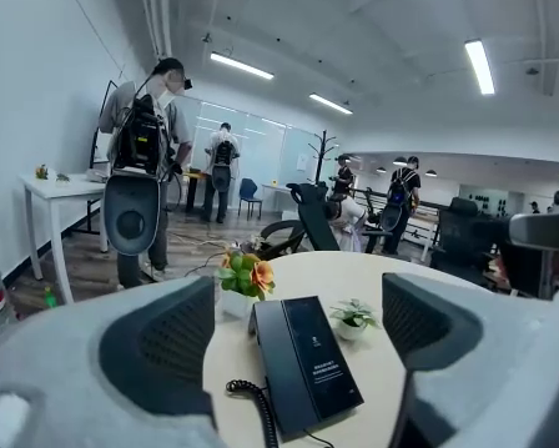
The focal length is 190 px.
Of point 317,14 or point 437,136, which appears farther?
point 437,136

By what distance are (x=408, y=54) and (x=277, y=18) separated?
8.241 ft

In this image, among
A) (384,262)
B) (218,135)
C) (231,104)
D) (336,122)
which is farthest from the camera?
(336,122)

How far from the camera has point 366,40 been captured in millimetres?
2123

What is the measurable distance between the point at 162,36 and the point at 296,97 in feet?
11.67

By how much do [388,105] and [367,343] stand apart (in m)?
5.68

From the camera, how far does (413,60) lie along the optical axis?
85.68 inches

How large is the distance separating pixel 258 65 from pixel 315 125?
2273 mm

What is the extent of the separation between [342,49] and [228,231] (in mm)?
4036

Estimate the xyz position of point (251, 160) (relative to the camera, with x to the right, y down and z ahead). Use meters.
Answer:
(-0.717, -1.549, 4.465)

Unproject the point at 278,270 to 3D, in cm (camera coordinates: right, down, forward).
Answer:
(-0.3, 15.3, 62.9)

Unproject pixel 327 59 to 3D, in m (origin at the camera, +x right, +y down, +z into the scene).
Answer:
(0.958, -3.499, 2.990)

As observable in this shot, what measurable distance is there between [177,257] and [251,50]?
4.04 m

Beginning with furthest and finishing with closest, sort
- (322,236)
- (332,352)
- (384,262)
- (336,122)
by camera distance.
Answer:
(336,122)
(322,236)
(384,262)
(332,352)

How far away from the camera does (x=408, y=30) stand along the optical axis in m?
1.55

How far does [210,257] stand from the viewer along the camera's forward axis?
2.09 m

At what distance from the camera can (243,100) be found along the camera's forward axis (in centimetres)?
390.8

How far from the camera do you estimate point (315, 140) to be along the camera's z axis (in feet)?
16.52

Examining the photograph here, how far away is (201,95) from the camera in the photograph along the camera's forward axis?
3.51m

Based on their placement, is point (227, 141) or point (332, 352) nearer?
point (332, 352)

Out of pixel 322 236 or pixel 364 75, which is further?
pixel 364 75

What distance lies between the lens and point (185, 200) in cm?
397.2

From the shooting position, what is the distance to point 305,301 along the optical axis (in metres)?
0.33
